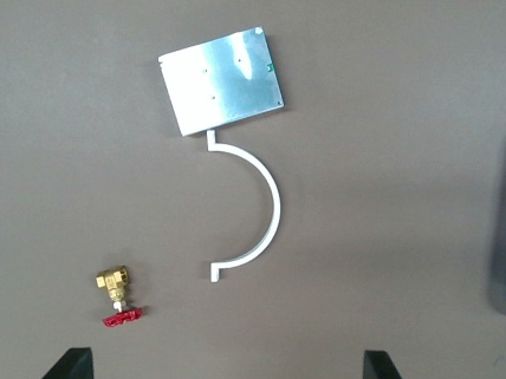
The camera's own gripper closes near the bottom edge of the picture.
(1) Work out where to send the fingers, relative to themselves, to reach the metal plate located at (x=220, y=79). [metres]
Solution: Left 0.034 metres, then up 0.175 metres, then forward 0.405 metres
